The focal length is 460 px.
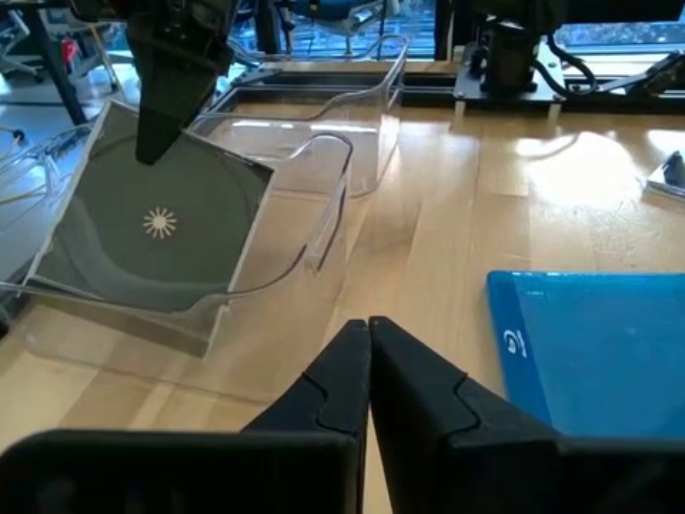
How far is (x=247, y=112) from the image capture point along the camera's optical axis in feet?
2.04

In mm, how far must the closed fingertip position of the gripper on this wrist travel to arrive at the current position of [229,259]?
221

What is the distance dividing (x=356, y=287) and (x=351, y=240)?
0.06 m

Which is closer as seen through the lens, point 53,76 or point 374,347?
point 374,347

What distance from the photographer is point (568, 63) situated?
58.6cm

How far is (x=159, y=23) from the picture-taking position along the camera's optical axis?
28.2cm

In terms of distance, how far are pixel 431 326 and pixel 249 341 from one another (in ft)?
0.42

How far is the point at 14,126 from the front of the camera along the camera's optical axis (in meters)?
2.67

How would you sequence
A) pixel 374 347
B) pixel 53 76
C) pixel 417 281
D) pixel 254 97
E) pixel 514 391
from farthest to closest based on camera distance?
pixel 53 76
pixel 254 97
pixel 417 281
pixel 514 391
pixel 374 347

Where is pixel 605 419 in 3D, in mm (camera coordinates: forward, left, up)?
(258, -143, -88)

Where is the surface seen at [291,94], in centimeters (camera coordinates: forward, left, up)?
(63.0, 7.0, 22.1)

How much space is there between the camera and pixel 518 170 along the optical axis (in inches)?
18.51

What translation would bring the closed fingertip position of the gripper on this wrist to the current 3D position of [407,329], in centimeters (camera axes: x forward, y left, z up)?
(21.5, -4.2, -3.0)

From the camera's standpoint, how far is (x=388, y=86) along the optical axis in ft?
1.42

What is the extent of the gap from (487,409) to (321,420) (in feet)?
0.08

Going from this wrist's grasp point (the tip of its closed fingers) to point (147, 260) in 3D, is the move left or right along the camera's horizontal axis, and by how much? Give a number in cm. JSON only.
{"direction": "left", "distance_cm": 13.6}

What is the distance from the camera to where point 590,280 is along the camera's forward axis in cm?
34.0

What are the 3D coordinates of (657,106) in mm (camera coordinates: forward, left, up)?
(534, -348, 167)

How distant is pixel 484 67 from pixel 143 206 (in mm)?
487

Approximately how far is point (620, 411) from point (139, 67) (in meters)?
0.35

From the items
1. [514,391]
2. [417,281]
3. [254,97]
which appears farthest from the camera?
[254,97]

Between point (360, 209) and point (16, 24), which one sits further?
point (16, 24)

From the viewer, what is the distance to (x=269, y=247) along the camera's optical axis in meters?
0.40

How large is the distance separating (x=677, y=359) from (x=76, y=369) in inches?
15.22

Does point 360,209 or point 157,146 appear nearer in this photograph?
point 157,146

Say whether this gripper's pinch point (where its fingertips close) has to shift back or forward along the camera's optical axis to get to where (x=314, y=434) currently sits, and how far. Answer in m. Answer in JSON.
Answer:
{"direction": "back", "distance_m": 0.073}

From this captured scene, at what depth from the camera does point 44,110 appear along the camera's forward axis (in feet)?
9.29
